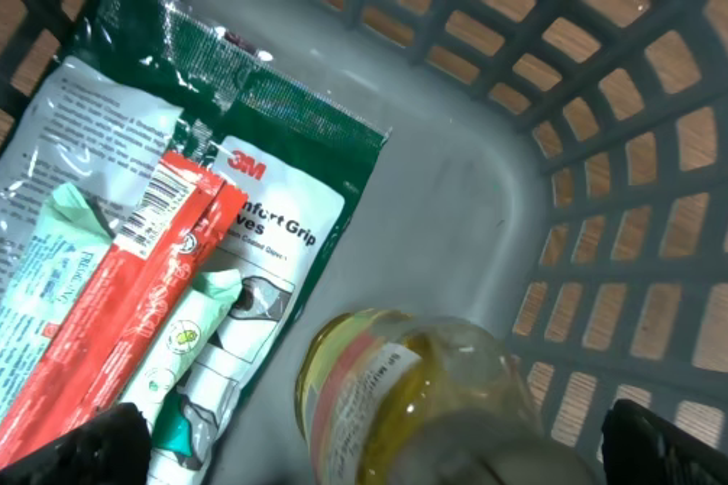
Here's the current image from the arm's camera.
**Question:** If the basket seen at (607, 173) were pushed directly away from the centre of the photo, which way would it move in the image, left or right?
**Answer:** right

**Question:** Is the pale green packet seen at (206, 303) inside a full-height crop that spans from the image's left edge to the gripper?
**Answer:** yes

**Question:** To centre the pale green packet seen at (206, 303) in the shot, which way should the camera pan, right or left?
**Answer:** left

